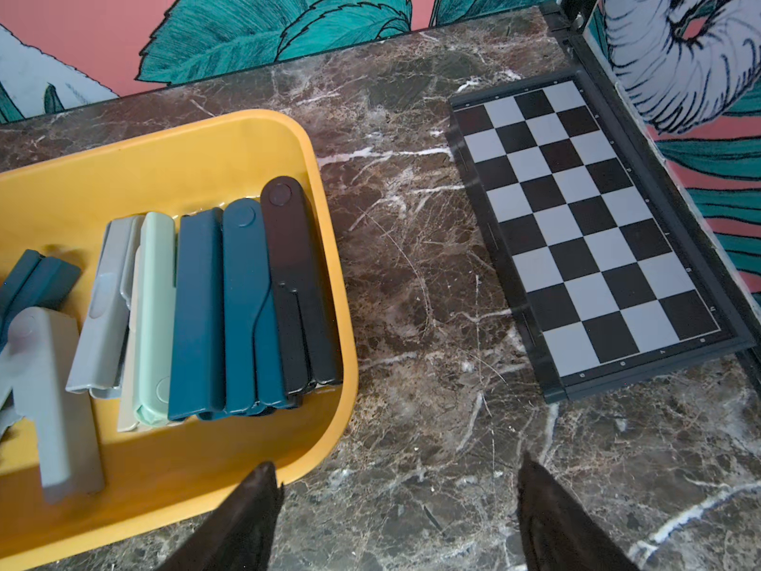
Input: What is the remaining forward travel for the fingers to reach the chequered board located at x=584, y=233?
Output: 170 millimetres
Input: In the eye-in-hand camera, how far vertically is the chequered board located at x=584, y=233 from the gripper's approach line?
Output: Up 19 millimetres
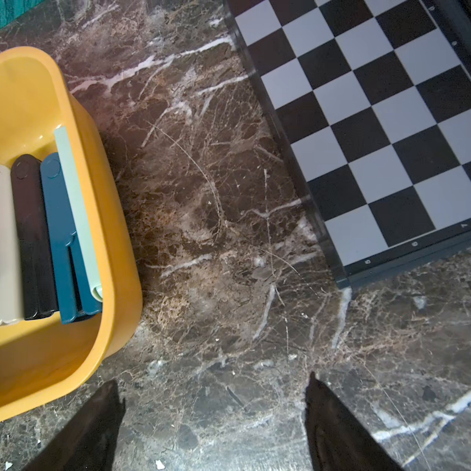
Input: What is the remaining forward travel for the fingers to reach the yellow storage box located at x=81, y=122?
Output: 148 millimetres
Input: In the eye-in-hand camera, how far vertically is the chequered board located at x=387, y=122 from the gripper's approach line?
Output: Up 76 millimetres
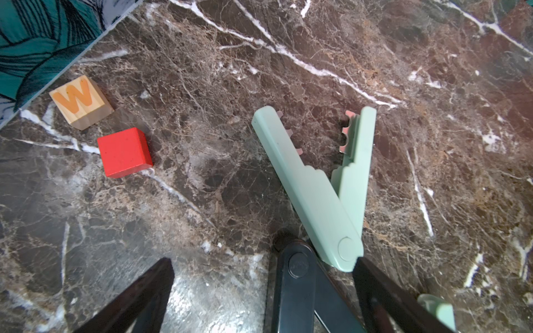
Input: What is the remaining forward travel for the fingers to reach the lettered wooden block located at x=80, y=101?
Output: 91 millimetres
Input: In the eye-in-hand camera, how far vertically is the dark pliers located at x=297, y=288 from the gripper's approach line?
Output: Down 49 millimetres
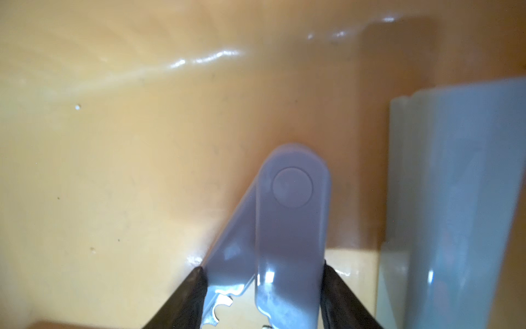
Input: In the eye-in-hand camera, how far vertically is the grey V-shaped plastic pruning pliers located at x=290, y=216 from the gripper's approach line?
Output: Up 40 millimetres
